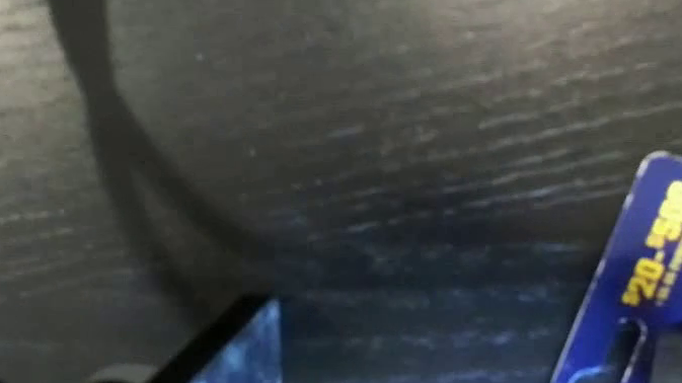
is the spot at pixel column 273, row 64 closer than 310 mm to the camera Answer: Yes
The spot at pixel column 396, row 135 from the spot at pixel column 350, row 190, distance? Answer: About 14 mm.
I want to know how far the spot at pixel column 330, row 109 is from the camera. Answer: 139 mm from the camera.
